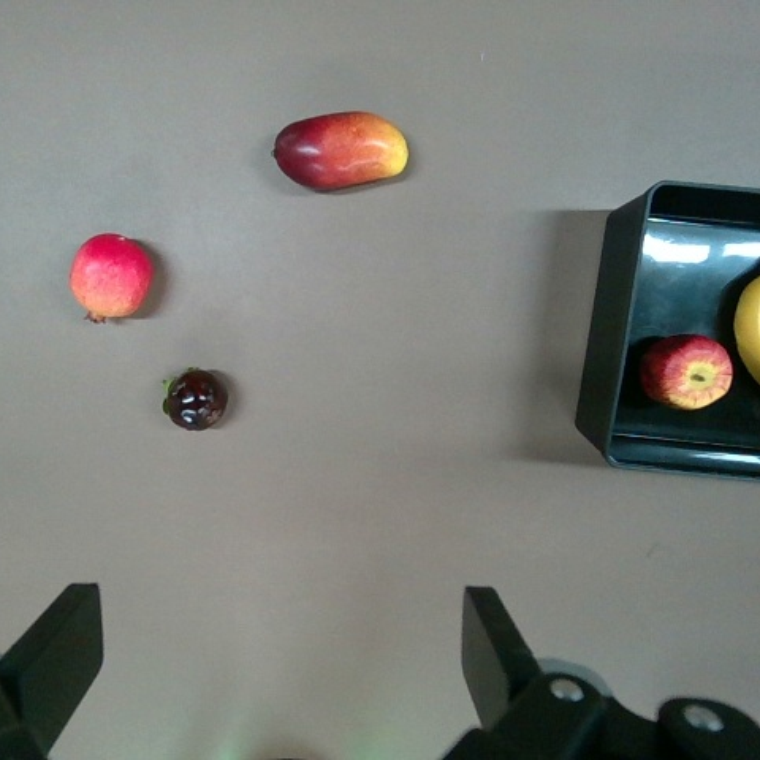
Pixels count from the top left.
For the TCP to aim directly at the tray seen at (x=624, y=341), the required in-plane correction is 0.264 m to the right and 0.070 m up.
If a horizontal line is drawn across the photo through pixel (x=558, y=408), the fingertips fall below it.
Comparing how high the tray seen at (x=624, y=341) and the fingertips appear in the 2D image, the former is higher.
